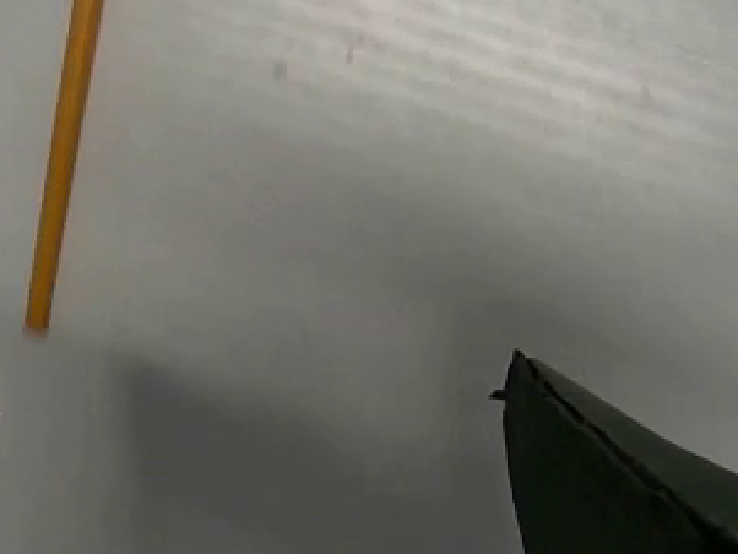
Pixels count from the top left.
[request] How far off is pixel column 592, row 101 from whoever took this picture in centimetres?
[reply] 18.8
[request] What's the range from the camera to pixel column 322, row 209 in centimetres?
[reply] 19.3
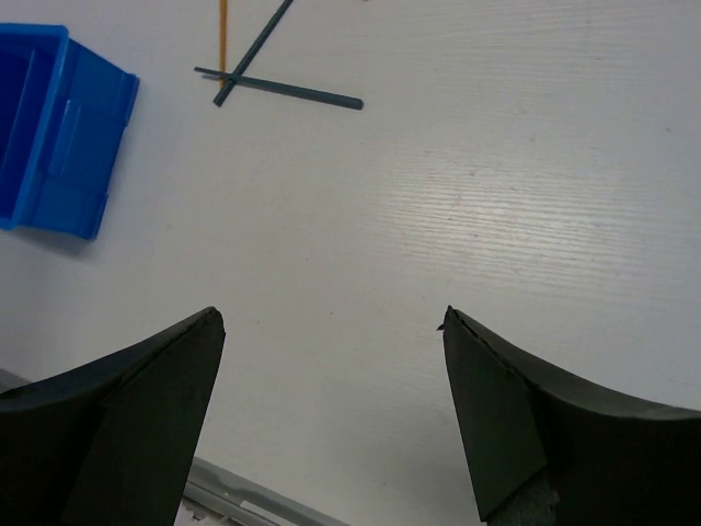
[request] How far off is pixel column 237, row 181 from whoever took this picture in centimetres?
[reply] 40.6
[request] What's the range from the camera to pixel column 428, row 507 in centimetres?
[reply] 31.0
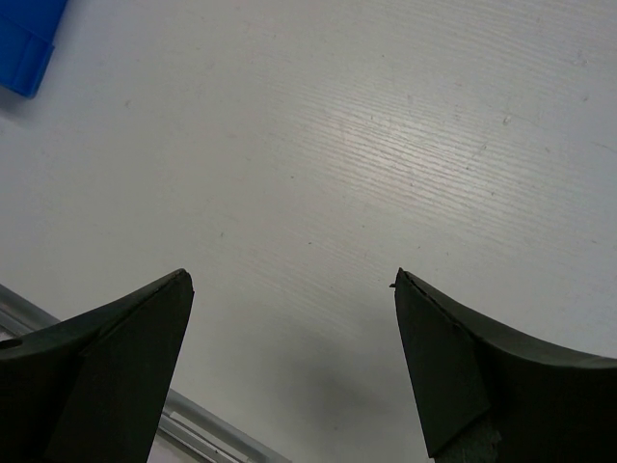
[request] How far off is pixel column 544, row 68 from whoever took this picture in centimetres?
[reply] 24.2
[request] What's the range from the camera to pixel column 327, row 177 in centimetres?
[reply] 27.7
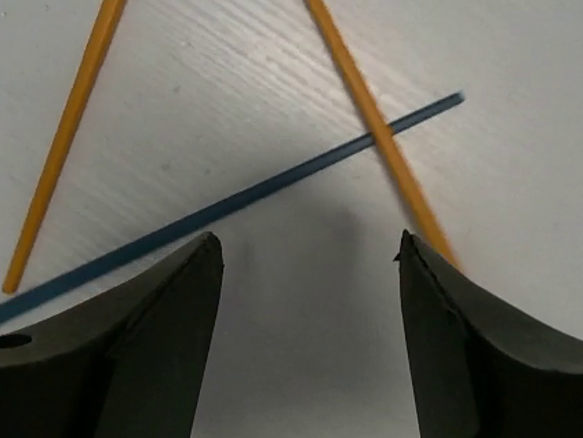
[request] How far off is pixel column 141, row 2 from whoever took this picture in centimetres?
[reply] 18.6
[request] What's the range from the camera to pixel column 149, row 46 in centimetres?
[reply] 18.9
